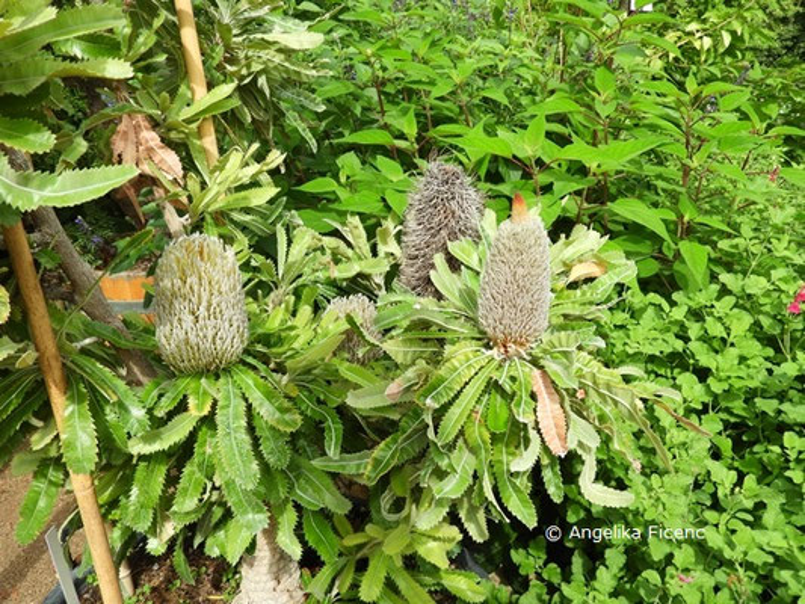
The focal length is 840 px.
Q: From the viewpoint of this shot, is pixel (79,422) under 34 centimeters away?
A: nope
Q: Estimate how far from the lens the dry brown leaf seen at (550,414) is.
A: 72.6 centimeters, roughly.
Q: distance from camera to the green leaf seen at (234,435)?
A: Roughly 72.9 centimeters.
